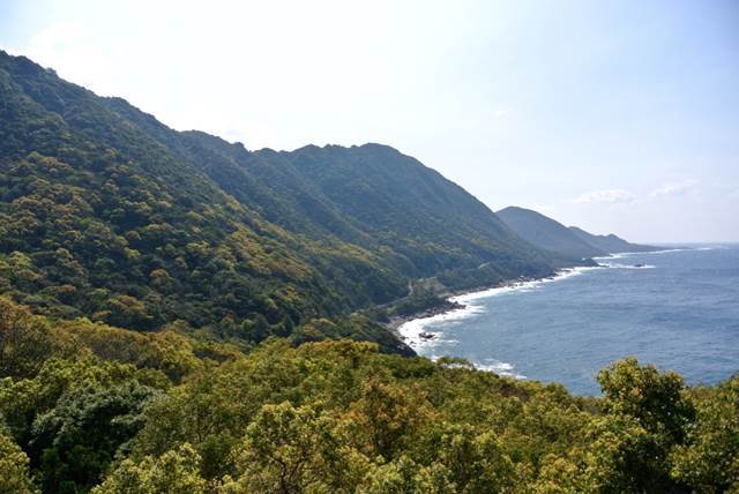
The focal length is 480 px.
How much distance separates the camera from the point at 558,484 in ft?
72.7

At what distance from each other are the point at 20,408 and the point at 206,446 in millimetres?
23881

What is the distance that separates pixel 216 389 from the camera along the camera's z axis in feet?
130

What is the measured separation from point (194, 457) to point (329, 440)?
6428mm

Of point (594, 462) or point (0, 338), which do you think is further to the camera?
point (0, 338)

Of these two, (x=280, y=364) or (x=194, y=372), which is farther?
(x=194, y=372)

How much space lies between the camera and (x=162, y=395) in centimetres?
4122

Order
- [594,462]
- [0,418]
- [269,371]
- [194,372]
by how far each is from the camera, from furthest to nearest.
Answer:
[194,372]
[269,371]
[0,418]
[594,462]

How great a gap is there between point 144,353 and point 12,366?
1739 cm

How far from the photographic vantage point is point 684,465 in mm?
15133

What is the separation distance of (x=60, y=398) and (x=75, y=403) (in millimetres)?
2625

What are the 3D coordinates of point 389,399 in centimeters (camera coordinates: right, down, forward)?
(135, 1023, 3180)

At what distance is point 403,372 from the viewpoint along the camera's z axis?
69.2 meters

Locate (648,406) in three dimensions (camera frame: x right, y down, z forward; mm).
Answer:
(10954, 6282, 18688)

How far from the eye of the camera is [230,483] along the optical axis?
18.7 meters

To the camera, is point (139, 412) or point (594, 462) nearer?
point (594, 462)

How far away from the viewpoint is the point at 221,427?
32.4m

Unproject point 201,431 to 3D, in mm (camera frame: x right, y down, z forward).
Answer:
(-11263, 12347, 31891)

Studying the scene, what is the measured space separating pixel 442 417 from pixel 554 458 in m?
9.53

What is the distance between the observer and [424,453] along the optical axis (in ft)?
83.0

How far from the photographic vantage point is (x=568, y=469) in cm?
1941

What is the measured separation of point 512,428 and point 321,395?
1579 centimetres

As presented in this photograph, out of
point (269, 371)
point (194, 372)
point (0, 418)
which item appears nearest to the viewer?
point (0, 418)
